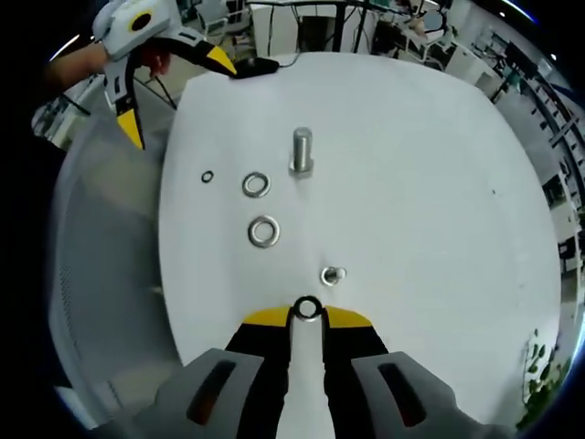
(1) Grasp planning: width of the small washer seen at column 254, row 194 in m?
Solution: My estimate is 0.035 meters.
